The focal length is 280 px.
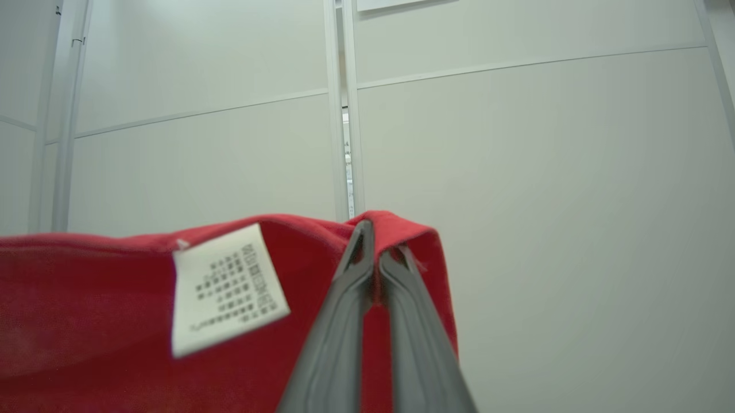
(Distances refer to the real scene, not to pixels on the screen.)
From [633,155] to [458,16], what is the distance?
0.591m

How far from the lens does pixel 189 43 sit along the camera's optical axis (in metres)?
0.933

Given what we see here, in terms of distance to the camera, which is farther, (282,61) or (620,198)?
(282,61)

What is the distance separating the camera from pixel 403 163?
78.8 centimetres

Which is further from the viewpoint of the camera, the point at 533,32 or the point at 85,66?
the point at 85,66

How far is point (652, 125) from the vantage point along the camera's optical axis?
0.684m

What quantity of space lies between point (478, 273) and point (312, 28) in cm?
85.9

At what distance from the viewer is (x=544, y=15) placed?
0.757 meters

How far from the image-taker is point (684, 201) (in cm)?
65.5

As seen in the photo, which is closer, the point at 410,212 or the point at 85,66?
the point at 410,212

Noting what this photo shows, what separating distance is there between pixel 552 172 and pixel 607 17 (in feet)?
1.509

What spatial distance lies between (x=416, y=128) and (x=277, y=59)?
19.08 inches

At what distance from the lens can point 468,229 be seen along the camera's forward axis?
0.742m

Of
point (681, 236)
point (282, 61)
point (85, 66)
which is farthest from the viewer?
point (85, 66)

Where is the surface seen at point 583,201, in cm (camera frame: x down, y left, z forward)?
(-1.1, -54.4, 69.9)

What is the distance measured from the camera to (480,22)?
2.573 feet

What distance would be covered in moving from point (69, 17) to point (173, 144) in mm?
735

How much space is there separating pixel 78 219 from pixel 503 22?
1484mm

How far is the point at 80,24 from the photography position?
1015 millimetres

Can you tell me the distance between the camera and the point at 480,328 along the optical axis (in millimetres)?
707

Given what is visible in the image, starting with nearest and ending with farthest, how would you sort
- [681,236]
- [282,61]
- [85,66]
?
[681,236], [282,61], [85,66]

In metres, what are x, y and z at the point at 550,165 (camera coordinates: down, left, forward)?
(-0.103, -0.474, 0.722)

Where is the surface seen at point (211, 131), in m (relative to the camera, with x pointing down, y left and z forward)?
(-0.231, 0.486, 0.882)
